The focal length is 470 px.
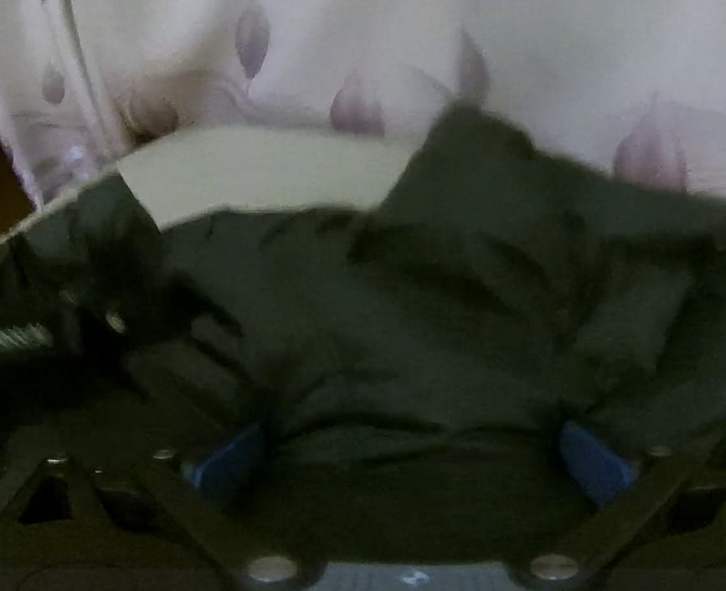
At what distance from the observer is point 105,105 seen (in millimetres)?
507

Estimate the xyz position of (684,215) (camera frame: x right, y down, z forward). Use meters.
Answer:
(0.151, -0.040, 0.189)

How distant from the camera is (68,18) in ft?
1.456

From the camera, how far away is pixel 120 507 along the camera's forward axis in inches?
2.97

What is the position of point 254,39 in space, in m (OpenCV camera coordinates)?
(-0.110, -0.246, 0.410)

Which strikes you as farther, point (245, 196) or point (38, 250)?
point (245, 196)

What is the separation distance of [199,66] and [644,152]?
0.433 m

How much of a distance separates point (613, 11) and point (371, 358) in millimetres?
239

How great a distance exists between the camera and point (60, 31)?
459mm

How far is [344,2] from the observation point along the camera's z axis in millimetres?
331

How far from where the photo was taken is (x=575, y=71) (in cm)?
25.4

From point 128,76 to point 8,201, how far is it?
0.539m

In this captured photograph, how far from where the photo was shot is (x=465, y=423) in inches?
5.83

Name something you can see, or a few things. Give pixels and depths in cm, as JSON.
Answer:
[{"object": "jacket", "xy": [483, 296], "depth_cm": 16.4}]

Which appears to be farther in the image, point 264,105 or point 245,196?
point 264,105

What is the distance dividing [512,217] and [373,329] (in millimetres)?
70

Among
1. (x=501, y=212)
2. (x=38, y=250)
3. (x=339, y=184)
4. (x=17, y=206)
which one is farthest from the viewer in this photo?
(x=17, y=206)

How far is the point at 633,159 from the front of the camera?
27.0cm
